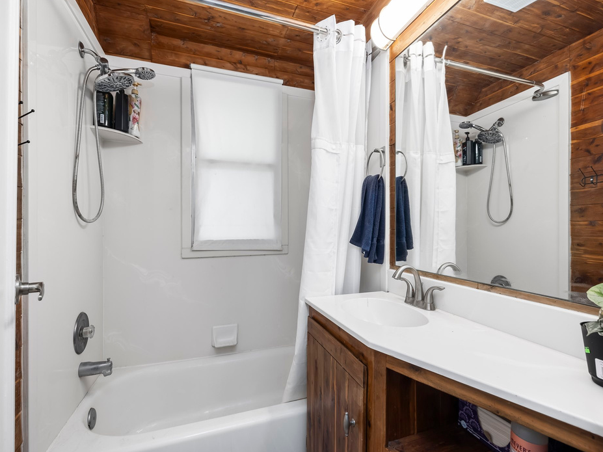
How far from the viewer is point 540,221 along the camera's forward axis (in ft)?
2.75

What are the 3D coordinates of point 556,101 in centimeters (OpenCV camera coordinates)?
(72, -35, 80)

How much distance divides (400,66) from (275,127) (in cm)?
90

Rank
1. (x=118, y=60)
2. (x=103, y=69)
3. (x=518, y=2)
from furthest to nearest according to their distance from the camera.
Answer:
(x=118, y=60) → (x=103, y=69) → (x=518, y=2)

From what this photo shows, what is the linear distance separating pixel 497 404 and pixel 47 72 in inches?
67.9

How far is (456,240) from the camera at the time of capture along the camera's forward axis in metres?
1.13

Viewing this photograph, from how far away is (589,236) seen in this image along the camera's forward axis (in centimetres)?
73

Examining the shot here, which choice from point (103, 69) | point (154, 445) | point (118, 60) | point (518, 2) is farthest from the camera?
point (118, 60)

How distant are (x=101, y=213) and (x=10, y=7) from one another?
4.23 feet

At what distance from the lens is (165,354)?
183cm

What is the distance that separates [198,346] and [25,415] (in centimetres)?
99

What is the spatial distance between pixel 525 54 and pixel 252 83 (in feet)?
5.13

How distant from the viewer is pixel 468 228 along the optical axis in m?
1.08

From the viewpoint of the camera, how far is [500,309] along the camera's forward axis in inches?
35.9

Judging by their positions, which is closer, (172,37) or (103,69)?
(103,69)

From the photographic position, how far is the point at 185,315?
188 centimetres

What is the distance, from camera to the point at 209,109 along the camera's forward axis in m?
1.89

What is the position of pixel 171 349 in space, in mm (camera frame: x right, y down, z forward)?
(-829, 790, 1843)

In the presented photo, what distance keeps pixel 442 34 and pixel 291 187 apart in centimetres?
123

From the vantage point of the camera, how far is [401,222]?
141cm

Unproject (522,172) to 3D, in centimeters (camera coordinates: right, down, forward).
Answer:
(69, -17, 89)

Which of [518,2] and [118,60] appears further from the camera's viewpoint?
[118,60]

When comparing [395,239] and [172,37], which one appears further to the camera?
[172,37]
